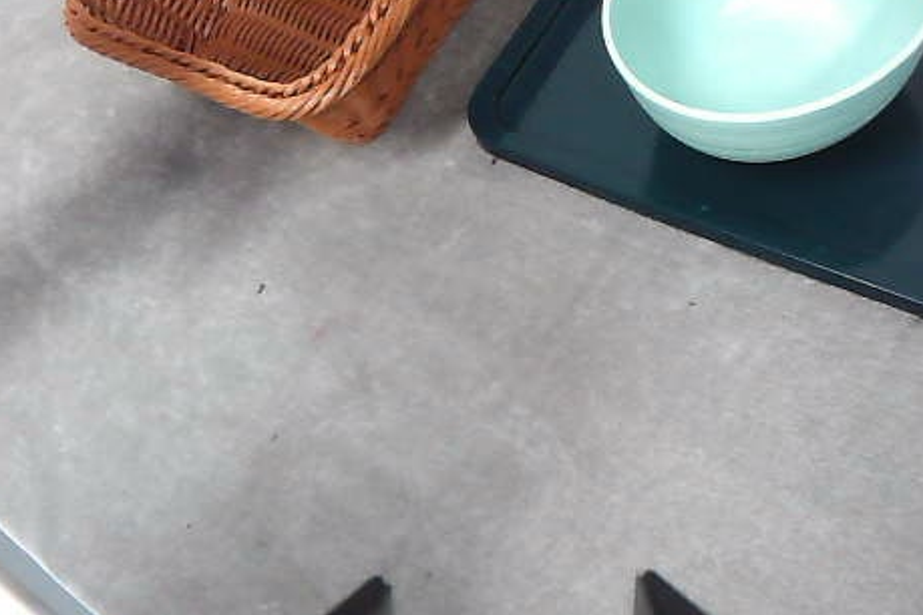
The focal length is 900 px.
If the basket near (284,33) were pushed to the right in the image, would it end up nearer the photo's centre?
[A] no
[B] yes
B

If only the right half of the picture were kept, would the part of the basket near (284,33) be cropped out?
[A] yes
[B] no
A

